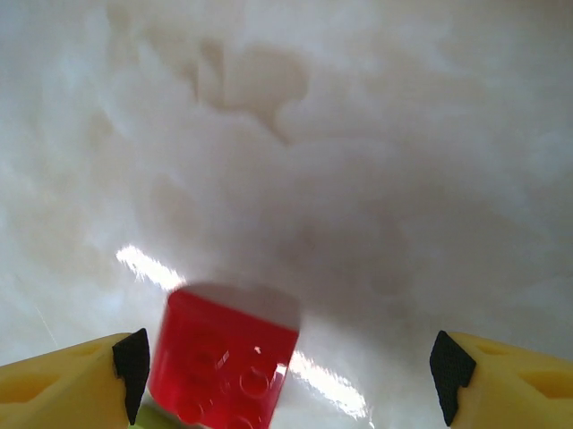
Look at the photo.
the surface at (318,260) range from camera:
11.6 cm
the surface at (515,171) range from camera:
10.4 cm
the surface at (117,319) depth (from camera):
13.2 cm
